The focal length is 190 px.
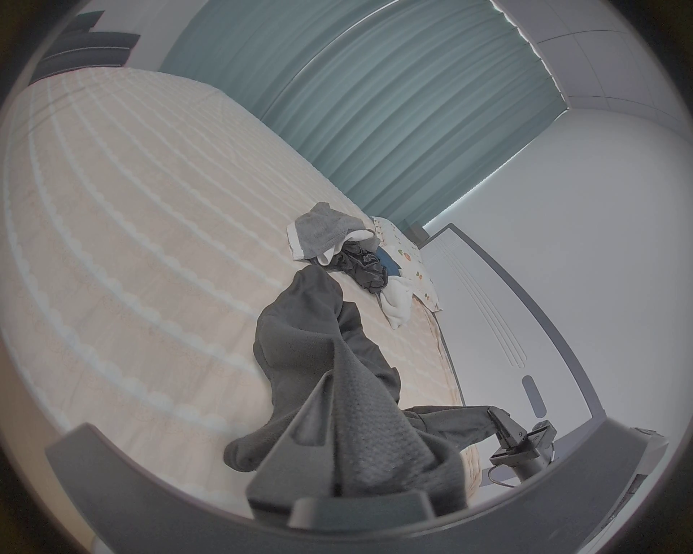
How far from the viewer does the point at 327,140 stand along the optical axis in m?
1.321

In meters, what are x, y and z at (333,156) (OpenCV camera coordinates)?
(-0.099, -1.001, 1.397)

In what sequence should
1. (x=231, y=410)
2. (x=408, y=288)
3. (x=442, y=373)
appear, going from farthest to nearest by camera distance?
(x=442, y=373)
(x=408, y=288)
(x=231, y=410)

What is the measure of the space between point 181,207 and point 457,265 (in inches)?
48.10

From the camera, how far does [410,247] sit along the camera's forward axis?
127.7 centimetres

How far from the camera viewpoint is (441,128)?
1.175 meters

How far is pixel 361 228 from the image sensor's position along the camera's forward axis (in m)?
0.477

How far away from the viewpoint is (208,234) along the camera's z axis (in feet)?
0.864

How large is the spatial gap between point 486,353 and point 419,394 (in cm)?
39.6

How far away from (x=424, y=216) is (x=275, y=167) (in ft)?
4.723

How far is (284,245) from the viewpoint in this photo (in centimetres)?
40.3

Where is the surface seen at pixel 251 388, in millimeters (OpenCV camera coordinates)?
(-112, 133, 188)

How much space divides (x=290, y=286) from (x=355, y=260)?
23.4 centimetres

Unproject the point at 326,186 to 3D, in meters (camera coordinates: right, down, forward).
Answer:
(-0.111, -0.522, 1.018)

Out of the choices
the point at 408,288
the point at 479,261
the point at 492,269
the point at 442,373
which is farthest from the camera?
the point at 479,261

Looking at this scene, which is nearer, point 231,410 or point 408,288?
point 231,410

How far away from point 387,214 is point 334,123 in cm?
91.5

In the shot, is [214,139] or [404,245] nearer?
[214,139]

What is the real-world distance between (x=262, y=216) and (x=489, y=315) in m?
0.924

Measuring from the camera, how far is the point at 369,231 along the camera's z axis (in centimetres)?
50.8

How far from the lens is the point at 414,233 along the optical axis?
1555mm

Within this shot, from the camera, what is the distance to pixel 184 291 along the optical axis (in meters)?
0.191

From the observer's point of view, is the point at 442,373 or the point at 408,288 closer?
the point at 408,288
